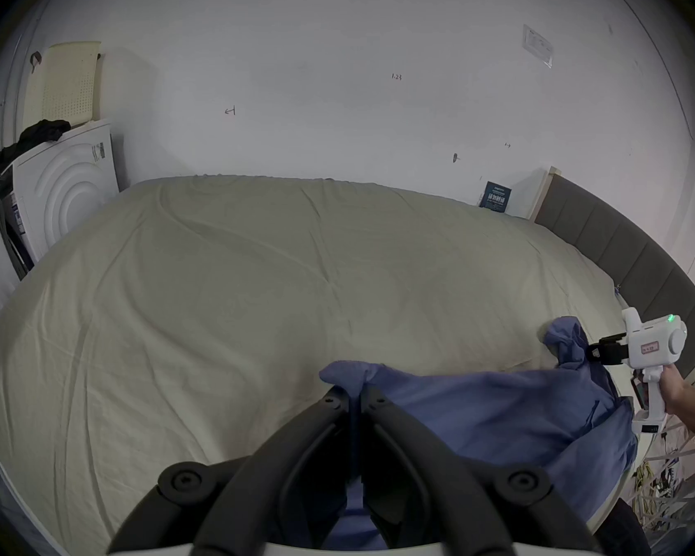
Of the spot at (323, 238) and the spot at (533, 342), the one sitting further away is the spot at (323, 238).
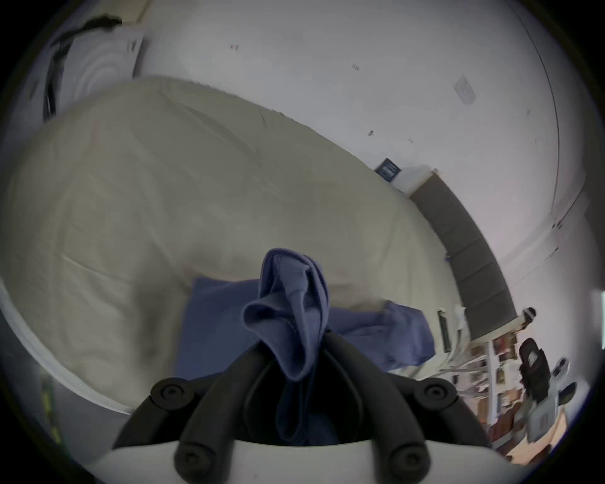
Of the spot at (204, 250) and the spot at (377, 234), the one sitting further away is the spot at (377, 234).
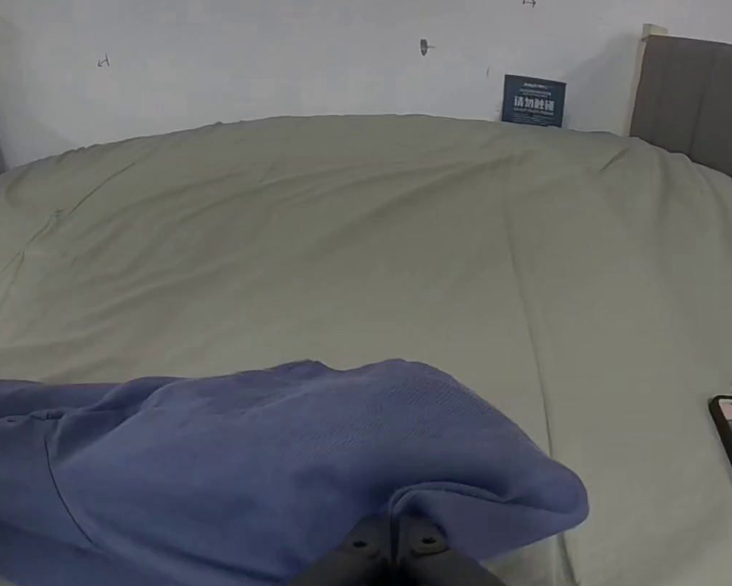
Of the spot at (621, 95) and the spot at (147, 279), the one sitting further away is the spot at (621, 95).
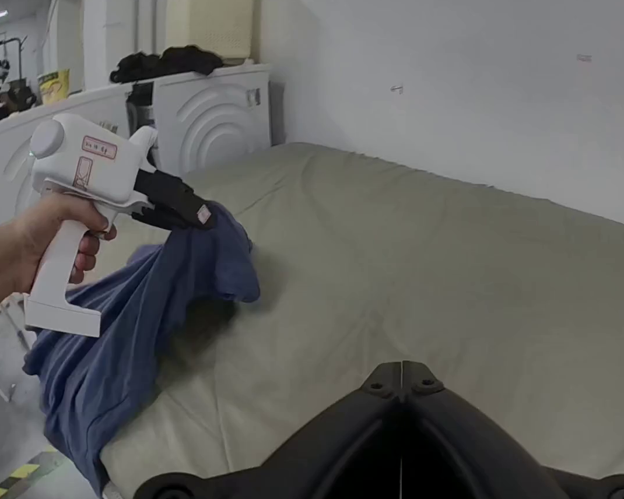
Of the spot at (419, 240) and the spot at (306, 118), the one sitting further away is the spot at (306, 118).
